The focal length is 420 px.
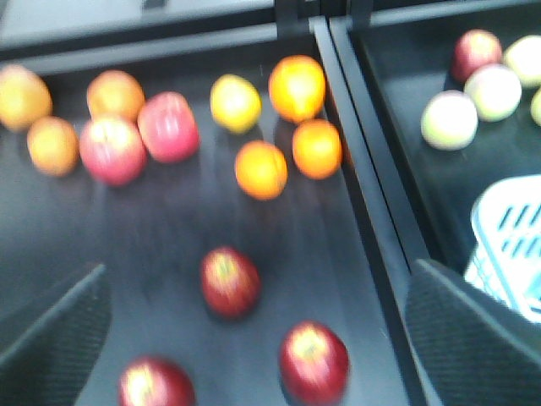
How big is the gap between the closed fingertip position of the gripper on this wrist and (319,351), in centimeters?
31.8

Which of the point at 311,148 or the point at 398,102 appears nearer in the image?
the point at 311,148

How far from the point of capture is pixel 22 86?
2.337 ft

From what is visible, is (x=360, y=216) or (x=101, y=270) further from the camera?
(x=360, y=216)

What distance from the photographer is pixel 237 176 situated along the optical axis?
0.65 metres

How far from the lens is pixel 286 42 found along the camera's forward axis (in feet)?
2.48

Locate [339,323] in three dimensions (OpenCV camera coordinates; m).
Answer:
(0.091, 0.164, 0.496)

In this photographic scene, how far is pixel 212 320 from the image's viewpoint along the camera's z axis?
1.689 ft

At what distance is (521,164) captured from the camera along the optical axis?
2.003 ft

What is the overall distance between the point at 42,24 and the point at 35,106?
0.37 m

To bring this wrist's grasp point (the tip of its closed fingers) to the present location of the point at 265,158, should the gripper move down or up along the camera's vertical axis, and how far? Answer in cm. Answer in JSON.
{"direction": "up", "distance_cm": 6.7}

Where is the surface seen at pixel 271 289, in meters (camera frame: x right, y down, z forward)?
(0.012, 0.133, 0.531)

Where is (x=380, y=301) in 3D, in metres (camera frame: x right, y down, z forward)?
(0.141, 0.139, 0.500)

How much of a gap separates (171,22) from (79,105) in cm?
23.6

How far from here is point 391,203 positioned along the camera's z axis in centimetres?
51.3

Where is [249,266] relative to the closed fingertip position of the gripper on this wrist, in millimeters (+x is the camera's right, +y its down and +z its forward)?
(-15, 64, 365)

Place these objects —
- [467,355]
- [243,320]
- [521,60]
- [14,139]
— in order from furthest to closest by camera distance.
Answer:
[14,139] > [521,60] > [243,320] > [467,355]

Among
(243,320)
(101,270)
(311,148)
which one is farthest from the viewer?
(311,148)

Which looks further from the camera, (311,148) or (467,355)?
(311,148)

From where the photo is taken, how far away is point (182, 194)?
639mm

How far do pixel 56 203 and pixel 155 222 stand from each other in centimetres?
17.2

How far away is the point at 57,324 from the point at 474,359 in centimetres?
8.5

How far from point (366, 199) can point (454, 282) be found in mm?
422

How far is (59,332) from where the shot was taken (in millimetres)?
83

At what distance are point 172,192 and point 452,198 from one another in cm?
40.7

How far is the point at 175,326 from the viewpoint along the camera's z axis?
515 mm

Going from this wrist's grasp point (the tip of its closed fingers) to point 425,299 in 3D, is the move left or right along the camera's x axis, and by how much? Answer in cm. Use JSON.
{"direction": "right", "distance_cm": 4.3}
